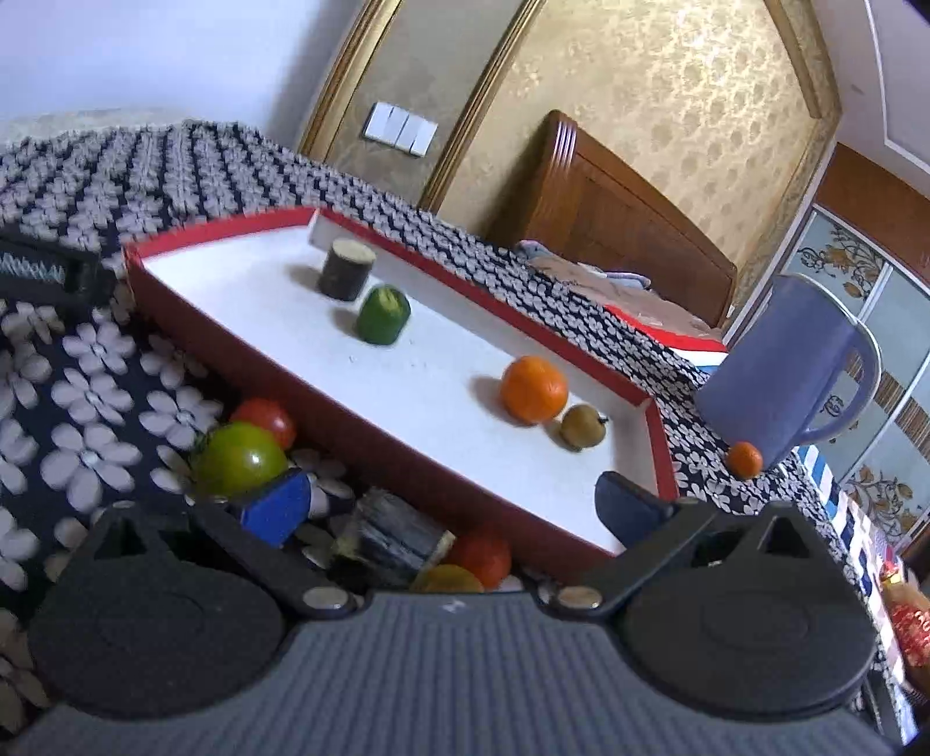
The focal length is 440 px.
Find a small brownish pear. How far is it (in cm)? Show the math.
Pixel: (582, 426)
Edges: (567, 446), (597, 411)
Apparent size = sqrt((597 - 567)^2 + (446 - 411)^2) = 46 px
Real size: about 2.9 cm
Distance from the camera = focal length * real size / apparent size = 440 * 2.9 / 46 = 27.7 cm
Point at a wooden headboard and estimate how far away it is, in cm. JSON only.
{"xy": [611, 198], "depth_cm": 133.1}
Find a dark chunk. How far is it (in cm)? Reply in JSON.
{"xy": [391, 538], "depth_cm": 13.1}
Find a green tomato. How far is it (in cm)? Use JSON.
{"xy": [239, 459], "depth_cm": 13.3}
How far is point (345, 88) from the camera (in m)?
0.80
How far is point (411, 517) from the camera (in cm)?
14.1
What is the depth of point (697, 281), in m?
1.90
